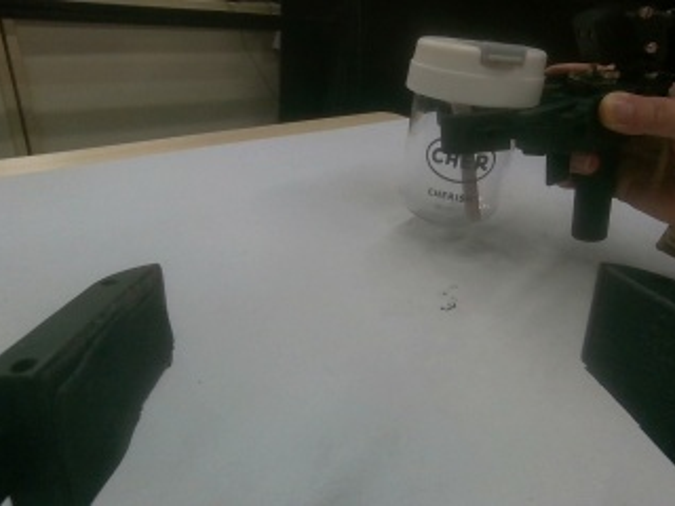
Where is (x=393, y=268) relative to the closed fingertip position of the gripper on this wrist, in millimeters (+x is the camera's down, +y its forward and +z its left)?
(3, 188, -29)

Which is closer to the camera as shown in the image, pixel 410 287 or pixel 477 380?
pixel 477 380

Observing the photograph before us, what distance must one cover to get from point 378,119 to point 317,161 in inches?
11.56

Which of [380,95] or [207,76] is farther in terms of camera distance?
[207,76]

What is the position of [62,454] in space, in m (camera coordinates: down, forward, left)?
(0.027, 0.061, 0.037)

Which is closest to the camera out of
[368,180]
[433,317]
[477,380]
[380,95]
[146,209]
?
[477,380]

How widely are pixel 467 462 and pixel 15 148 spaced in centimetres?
153.7

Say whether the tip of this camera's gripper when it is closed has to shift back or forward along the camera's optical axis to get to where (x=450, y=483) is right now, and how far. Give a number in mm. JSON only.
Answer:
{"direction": "forward", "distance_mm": 59}

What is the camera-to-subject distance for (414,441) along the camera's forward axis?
0.19 m

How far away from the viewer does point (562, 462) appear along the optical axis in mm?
186

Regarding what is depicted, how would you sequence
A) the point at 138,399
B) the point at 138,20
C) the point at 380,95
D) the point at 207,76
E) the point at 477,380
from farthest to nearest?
the point at 207,76
the point at 138,20
the point at 380,95
the point at 477,380
the point at 138,399

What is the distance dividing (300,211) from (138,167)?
157 millimetres

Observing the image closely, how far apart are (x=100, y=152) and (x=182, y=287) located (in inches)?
10.89

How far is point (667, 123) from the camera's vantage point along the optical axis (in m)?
0.24

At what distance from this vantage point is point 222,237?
0.31 m

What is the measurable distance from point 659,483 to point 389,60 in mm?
1122

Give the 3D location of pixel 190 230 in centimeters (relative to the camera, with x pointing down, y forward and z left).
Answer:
(-1.5, 31.5, 10.1)

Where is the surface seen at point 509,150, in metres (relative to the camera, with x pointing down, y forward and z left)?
(-0.066, 0.298, -0.111)

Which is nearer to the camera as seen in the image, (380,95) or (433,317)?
(433,317)

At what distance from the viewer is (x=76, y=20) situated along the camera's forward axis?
1.24 meters

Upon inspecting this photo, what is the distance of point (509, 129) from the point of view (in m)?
0.26

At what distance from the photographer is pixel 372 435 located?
0.613 ft

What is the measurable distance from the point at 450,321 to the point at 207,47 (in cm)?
161.7

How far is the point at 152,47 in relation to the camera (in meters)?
1.46

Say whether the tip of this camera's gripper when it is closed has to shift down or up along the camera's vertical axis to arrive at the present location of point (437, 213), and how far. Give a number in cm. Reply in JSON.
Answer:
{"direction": "up", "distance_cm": 3.5}

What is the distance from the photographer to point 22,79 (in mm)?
1244

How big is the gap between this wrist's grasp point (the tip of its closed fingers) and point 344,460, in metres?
0.10
